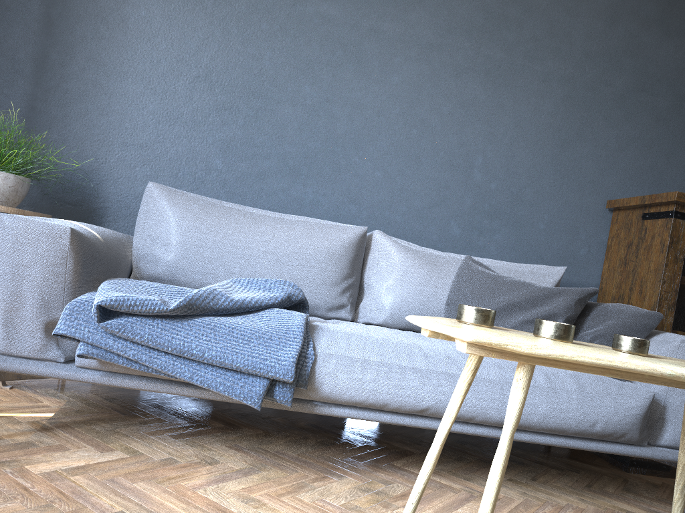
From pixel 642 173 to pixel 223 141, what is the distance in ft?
6.60

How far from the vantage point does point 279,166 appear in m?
2.56

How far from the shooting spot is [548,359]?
3.15 feet

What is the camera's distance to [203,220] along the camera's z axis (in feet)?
7.02

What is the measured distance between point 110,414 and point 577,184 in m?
2.26

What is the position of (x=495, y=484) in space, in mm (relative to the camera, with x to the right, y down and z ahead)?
(239, 342, 926)

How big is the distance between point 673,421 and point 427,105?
5.25 ft

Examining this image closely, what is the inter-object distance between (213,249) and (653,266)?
182 centimetres

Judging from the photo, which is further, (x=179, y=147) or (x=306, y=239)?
(x=179, y=147)

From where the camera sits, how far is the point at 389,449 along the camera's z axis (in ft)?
7.03

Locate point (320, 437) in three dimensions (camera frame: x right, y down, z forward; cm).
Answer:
(-8, 62, 212)

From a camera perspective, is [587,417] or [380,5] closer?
[587,417]

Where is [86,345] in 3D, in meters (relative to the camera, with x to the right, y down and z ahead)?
(-0.64, 0.20, 1.48)

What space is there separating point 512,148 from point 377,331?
1272 mm

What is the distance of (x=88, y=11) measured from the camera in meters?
2.39

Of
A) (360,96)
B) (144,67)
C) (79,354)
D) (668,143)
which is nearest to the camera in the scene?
(79,354)

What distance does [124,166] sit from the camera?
2434 millimetres

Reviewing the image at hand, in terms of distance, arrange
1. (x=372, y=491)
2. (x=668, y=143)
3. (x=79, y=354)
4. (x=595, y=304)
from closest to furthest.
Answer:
(x=79, y=354) → (x=372, y=491) → (x=595, y=304) → (x=668, y=143)

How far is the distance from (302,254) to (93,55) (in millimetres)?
1195

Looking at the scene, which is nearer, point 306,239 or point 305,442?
point 305,442

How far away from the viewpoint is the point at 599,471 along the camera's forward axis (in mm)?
2383

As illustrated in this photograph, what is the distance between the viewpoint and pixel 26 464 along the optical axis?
143 centimetres

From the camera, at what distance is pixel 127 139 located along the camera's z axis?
7.99 ft
